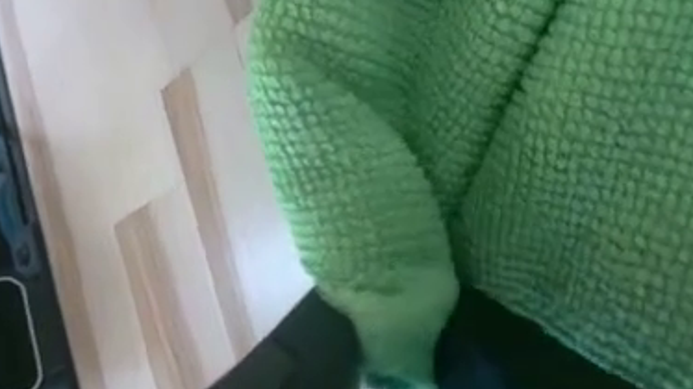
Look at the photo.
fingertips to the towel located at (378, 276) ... 0.8 in
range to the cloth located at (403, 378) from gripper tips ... 0.9 in
